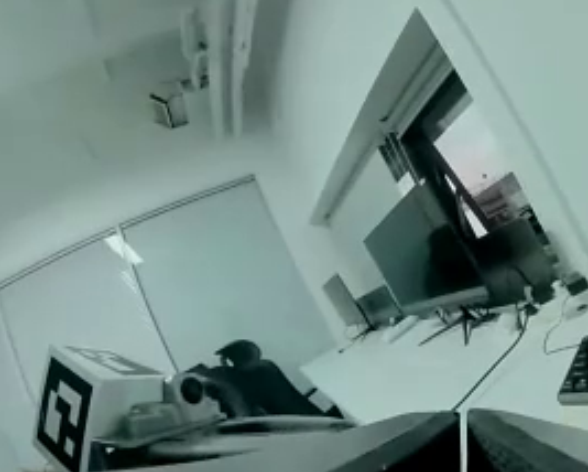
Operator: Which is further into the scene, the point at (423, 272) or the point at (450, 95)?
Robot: The point at (450, 95).
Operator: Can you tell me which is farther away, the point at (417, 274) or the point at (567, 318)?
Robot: The point at (417, 274).
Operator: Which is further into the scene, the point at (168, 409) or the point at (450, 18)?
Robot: The point at (450, 18).
